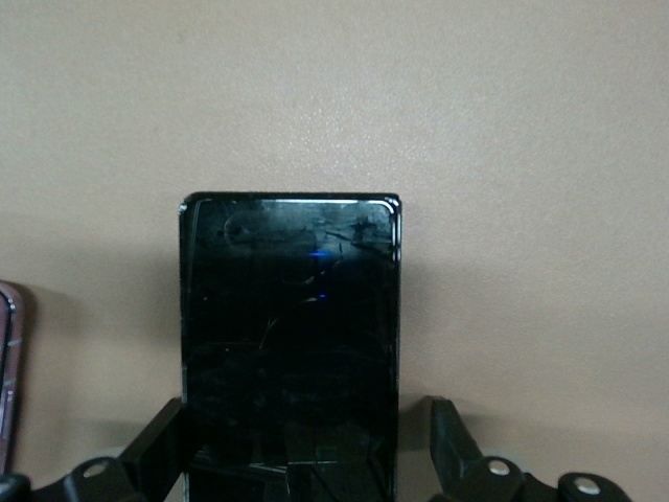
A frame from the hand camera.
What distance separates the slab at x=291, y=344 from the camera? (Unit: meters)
roughly 0.122 m
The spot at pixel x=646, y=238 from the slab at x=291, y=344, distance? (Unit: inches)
roughly 5.0 in
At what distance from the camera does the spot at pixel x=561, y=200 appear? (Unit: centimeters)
roughly 13.8 cm
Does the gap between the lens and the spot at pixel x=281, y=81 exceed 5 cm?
yes
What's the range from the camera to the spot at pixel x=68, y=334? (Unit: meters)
roughly 0.138 m
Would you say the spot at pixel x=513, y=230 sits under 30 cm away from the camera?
yes
